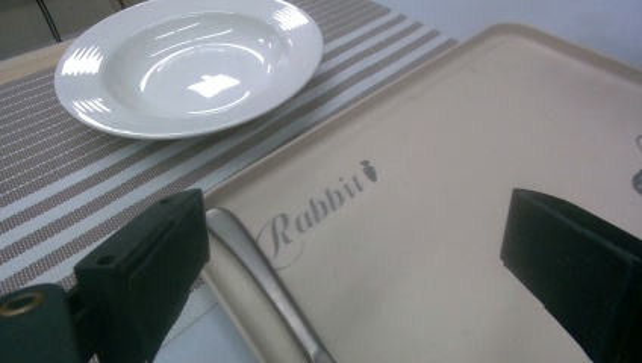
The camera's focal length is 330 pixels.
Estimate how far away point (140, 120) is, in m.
0.23
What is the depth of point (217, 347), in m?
0.17
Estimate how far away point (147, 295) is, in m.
0.06
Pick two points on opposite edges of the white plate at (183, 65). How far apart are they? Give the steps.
Actual span: about 20.0 cm
Edge pixels: (56, 69), (314, 69)
Apparent span = 314 - 56 = 258 px
